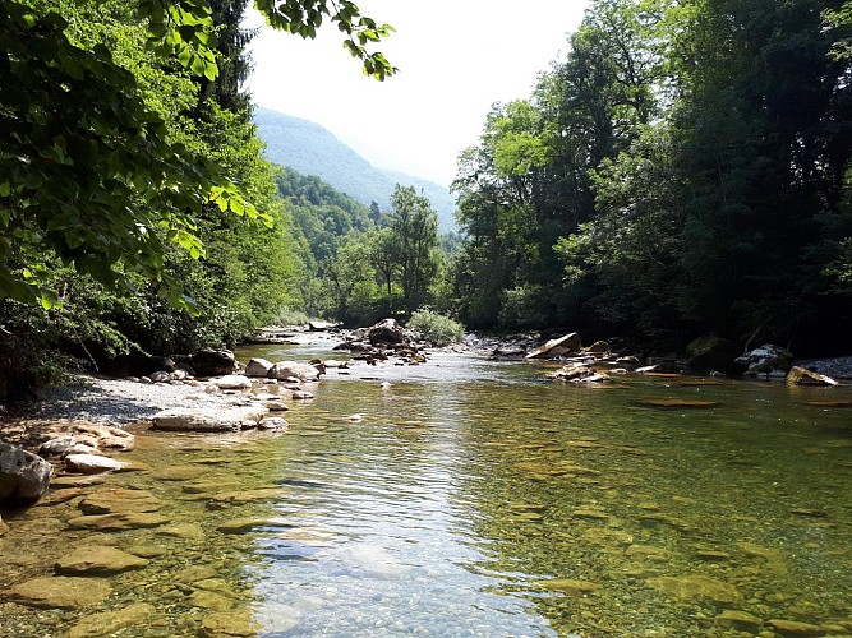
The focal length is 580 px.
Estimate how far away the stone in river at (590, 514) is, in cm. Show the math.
Edges: (572, 512), (608, 516)
Actual size ≈ 34.7 cm
Size in the image = √((608 − 572)² + (516 − 512)²) = 36 px
Distance from the camera = focal length × actual size / size in the image = 580 × 34.7 / 36 = 559.1 cm
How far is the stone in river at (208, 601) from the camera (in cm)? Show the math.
Edges: (189, 596), (233, 605)
Actual size ≈ 28.3 cm
Size in the image = √((233 − 189)² + (605 − 596)²) = 45 px
Distance from the camera = focal length × actual size / size in the image = 580 × 28.3 / 45 = 364.8 cm
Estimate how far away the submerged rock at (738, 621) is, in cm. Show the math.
Edges: (715, 616), (761, 625)
Actual size ≈ 28.4 cm
Size in the image = √((761 − 715)² + (625 − 616)²) = 47 px
Distance from the camera = focal length × actual size / size in the image = 580 × 28.4 / 47 = 350.5 cm
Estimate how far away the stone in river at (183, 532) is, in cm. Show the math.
Edges: (156, 529), (204, 533)
Actual size ≈ 39.7 cm
Size in the image = √((204 − 156)² + (533 − 529)²) = 48 px
Distance from the camera = focal length × actual size / size in the image = 580 × 39.7 / 48 = 479.7 cm
